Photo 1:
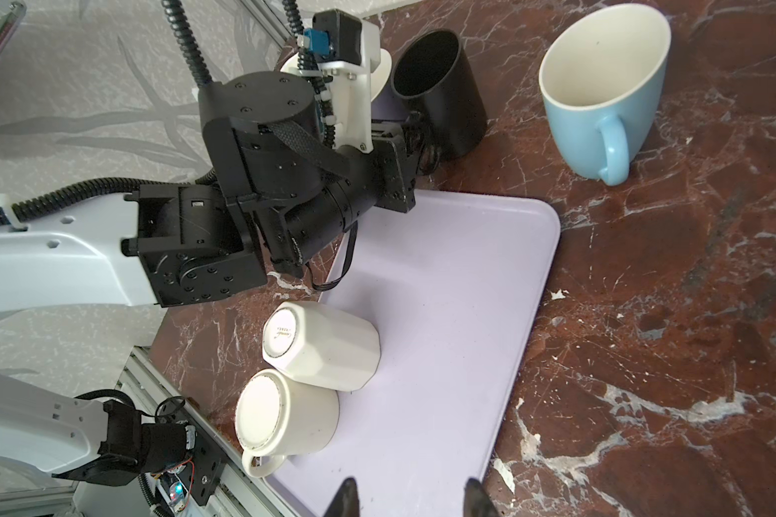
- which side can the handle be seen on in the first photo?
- right
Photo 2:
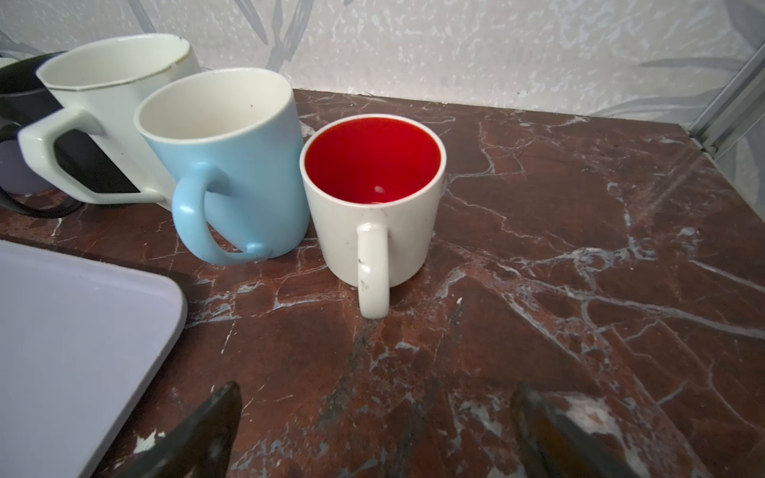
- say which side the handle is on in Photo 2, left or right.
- left
